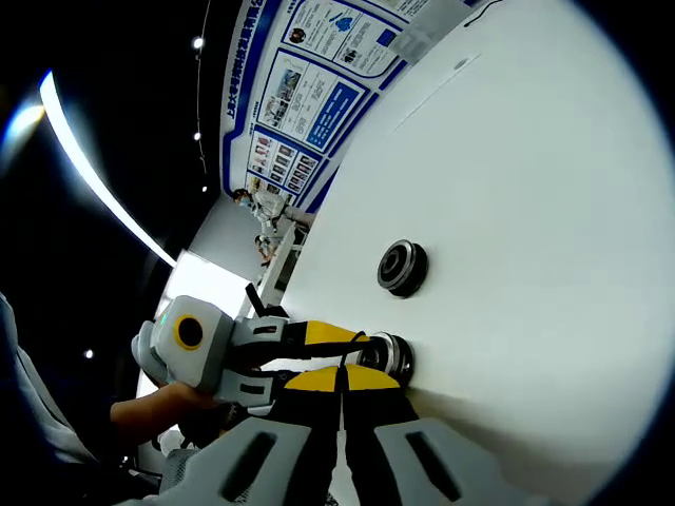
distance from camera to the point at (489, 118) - 14.3 centimeters
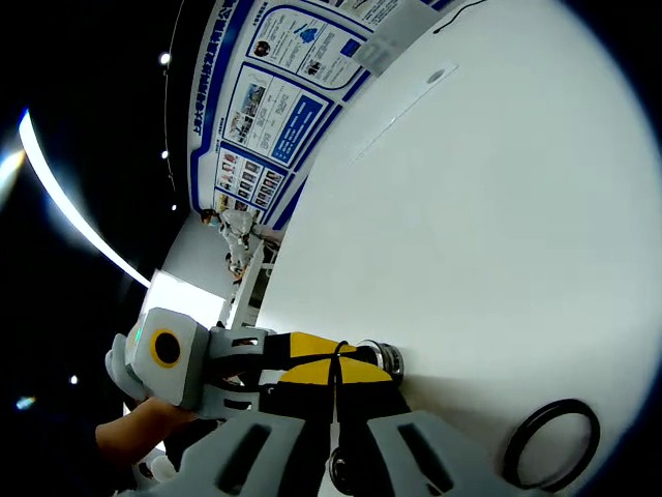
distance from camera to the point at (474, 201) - 12.3 centimeters
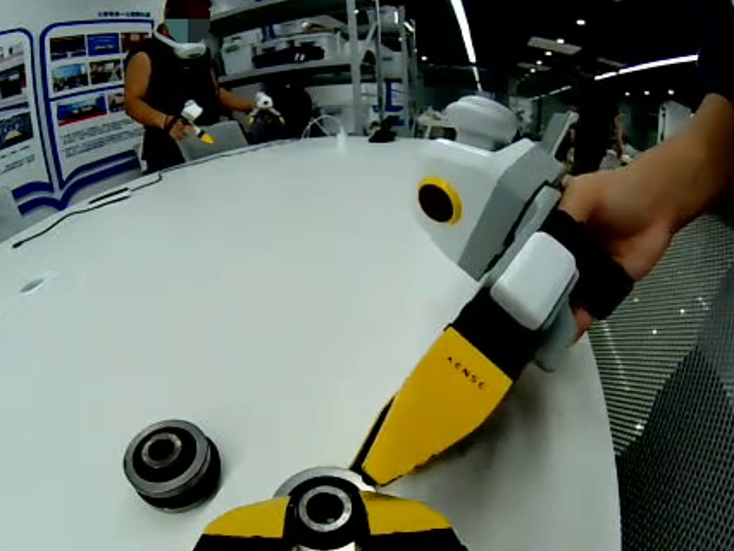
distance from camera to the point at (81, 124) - 165.0 centimeters
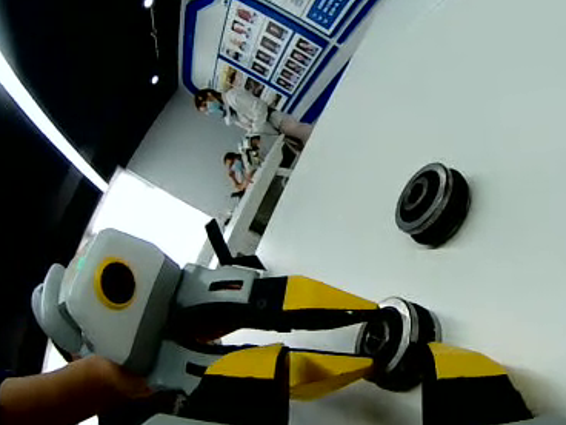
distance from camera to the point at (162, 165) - 413.3 centimeters
